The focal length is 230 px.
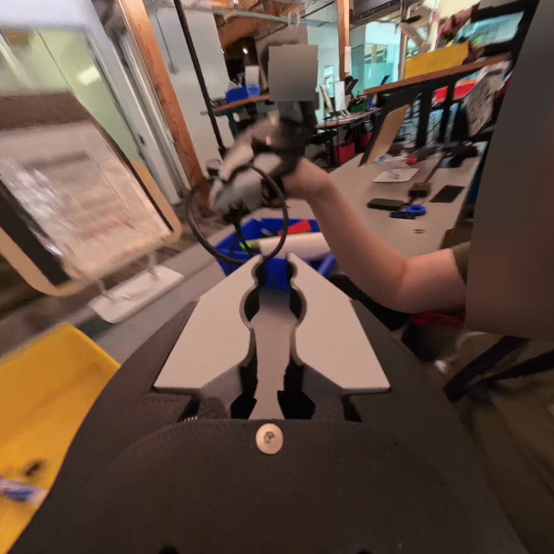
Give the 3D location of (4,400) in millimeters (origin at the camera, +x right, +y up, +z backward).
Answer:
(-454, -206, -387)

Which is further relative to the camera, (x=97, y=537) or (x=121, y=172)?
(x=121, y=172)

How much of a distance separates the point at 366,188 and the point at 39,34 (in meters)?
4.697

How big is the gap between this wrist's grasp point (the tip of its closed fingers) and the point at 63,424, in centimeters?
49.2

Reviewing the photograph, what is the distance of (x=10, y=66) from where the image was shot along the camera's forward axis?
2.602m

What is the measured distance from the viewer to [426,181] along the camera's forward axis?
109.4 cm

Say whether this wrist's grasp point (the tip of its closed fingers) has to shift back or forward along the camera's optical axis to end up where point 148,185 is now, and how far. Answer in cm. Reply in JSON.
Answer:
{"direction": "forward", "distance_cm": 46.5}

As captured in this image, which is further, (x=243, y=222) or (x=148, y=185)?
(x=243, y=222)

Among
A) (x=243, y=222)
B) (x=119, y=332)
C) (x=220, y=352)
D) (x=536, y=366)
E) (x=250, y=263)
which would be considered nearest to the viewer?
(x=220, y=352)

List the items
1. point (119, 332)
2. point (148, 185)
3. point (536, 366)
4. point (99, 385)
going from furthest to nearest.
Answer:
point (148, 185)
point (119, 332)
point (99, 385)
point (536, 366)

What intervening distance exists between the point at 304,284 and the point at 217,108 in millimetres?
2908

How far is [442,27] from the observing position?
153.3 centimetres

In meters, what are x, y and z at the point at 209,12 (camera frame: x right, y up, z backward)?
(-1.348, 5.246, -4.611)

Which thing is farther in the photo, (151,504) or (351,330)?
(351,330)

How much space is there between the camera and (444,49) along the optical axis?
1384 mm

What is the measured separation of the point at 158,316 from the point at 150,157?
13.790 ft

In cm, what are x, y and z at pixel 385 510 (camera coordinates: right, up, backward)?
(1.9, -4.1, -4.1)

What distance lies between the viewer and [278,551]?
0.037 metres

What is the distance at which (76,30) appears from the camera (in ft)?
9.651

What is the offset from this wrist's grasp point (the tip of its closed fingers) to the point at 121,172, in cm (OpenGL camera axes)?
(-38.4, 24.3, -42.3)

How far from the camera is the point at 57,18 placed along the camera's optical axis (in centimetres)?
270.6

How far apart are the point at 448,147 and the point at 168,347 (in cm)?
187.7

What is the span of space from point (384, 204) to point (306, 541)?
3.375 feet

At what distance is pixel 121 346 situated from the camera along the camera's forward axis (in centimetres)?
51.2

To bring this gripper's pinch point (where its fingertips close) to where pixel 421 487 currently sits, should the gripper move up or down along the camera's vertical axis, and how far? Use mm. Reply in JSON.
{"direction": "down", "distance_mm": 54}

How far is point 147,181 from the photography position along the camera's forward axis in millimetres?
617

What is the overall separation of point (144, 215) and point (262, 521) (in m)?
0.690
